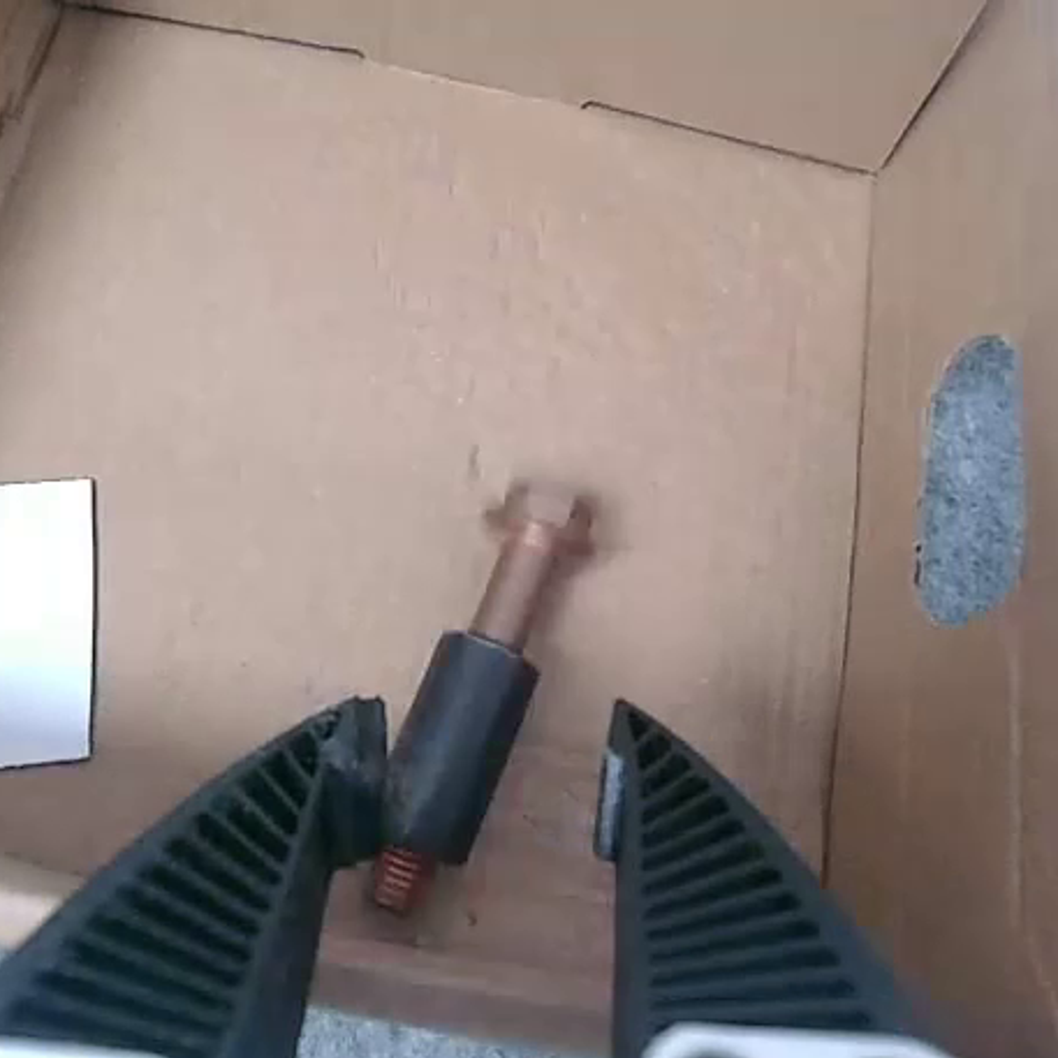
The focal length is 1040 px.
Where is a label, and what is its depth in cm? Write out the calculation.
Location: (40, 621)
Opposite edges: (37, 765), (41, 483)
Apparent size = √((41 − 37)² + (765 − 483)²) = 282 px
Real size ≈ 5.0 cm
Depth = focal length × real size / apparent size = 1040 × 5.0 / 282 = 18.4 cm
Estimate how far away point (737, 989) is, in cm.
8.5
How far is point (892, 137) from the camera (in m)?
0.213
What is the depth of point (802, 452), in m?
0.208
